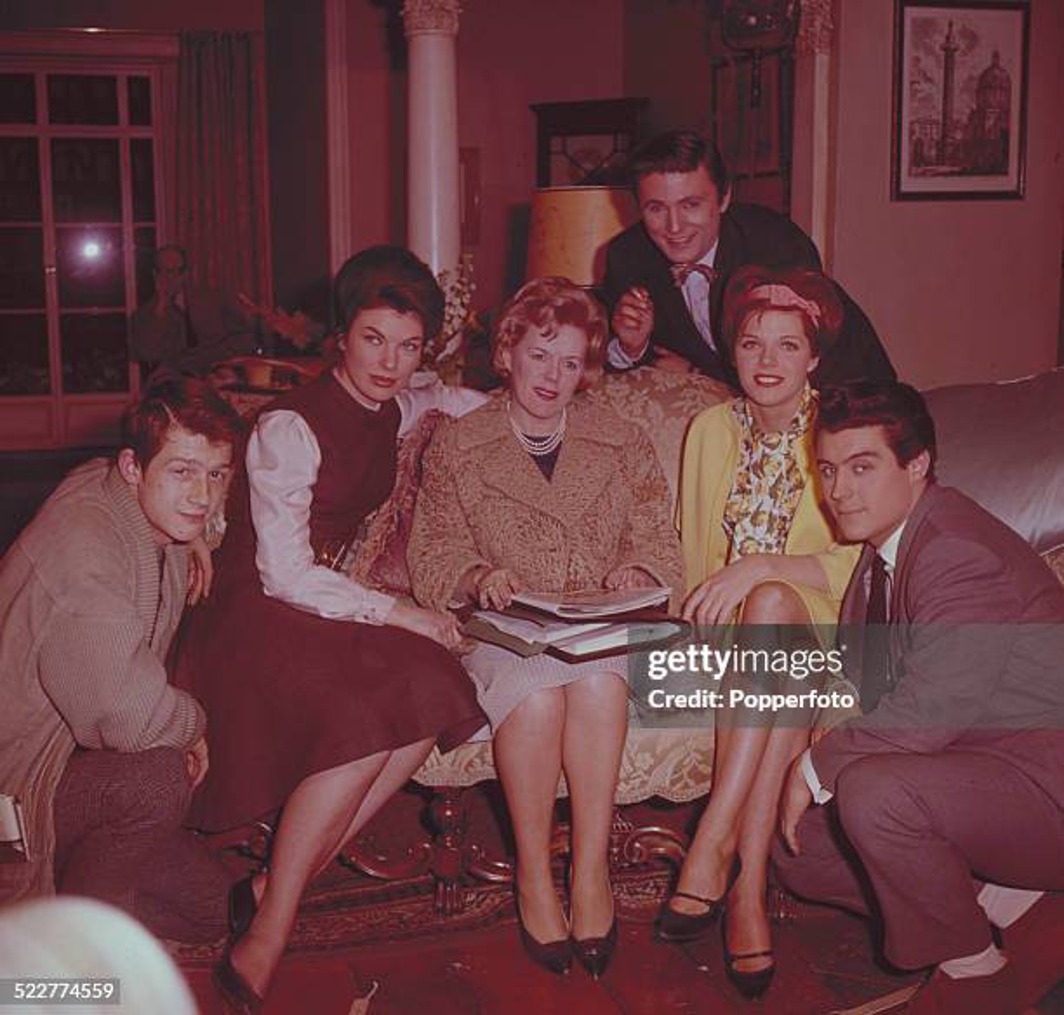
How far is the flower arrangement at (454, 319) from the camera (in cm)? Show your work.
Opposite edges: (460, 255), (444, 365)
Real span ≈ 31.2 cm
Span in the image = sqrt((460 - 444)^2 + (365 - 255)^2) = 111 px
Focal length ≈ 1290 px
Depth = focal length * real span / span in the image = 1290 * 31.2 / 111 = 362.6 cm
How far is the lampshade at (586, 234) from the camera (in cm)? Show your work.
Opposite edges: (530, 222), (632, 222)
Real span ≈ 26.8 cm
Span in the image = 632 - 530 = 102 px
Depth = focal length * real span / span in the image = 1290 * 26.8 / 102 = 338.9 cm
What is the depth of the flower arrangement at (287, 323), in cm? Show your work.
Opposite edges: (236, 295), (326, 339)
Real span ≈ 26.2 cm
Span in the image = sqrt((326 - 236)^2 + (339 - 295)^2) = 100 px
Depth = focal length * real span / span in the image = 1290 * 26.2 / 100 = 338.0 cm
